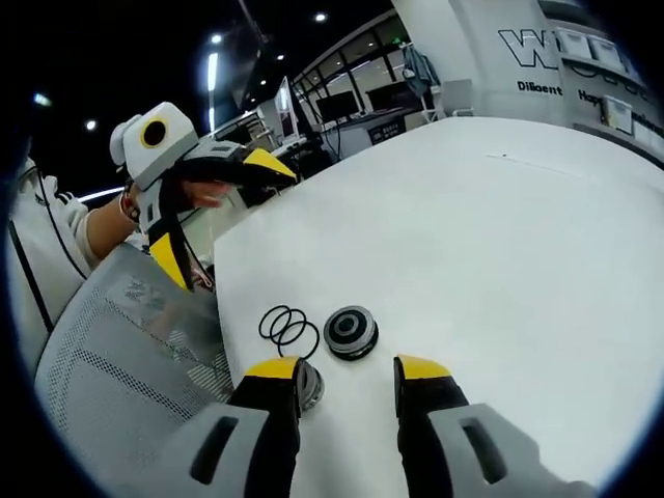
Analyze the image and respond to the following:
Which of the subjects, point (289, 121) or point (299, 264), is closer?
point (299, 264)

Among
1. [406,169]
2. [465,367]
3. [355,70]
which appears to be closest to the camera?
[465,367]

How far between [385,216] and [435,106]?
239.1 centimetres

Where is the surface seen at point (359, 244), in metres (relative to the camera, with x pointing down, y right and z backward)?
(-0.014, 0.023, -0.277)

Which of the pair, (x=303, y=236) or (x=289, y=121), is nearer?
(x=303, y=236)

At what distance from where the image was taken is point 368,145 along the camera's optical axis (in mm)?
1971

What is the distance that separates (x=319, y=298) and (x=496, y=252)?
0.191m

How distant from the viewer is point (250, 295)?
279mm

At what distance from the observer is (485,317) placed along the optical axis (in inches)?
5.50

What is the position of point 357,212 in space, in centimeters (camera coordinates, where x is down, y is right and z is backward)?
(-6.9, 2.6, -34.9)

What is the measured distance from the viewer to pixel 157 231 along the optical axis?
5.14 inches

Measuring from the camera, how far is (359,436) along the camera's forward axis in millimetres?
108

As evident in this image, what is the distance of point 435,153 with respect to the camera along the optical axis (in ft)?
1.502

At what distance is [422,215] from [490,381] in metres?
0.222

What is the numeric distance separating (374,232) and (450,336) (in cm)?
17.3

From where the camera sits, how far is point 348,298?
0.702 feet

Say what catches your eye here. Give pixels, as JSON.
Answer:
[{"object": "mesh chair", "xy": [136, 343]}]

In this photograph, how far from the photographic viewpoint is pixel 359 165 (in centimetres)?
56.4
